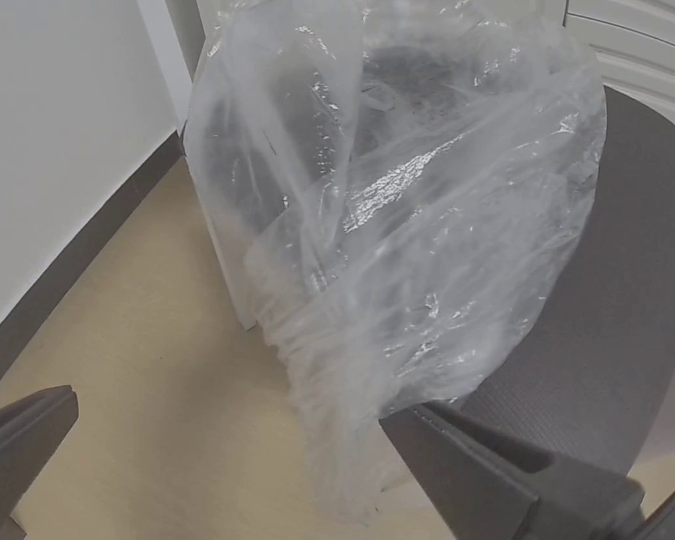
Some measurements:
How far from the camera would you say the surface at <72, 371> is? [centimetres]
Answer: 51.8 centimeters.
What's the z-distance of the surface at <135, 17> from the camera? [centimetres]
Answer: 61.5 centimeters.
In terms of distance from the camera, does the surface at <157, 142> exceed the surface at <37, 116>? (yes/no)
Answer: Yes.
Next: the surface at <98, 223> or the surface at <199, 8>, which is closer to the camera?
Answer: The surface at <199, 8>.
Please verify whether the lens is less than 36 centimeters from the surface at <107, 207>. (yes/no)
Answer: No.
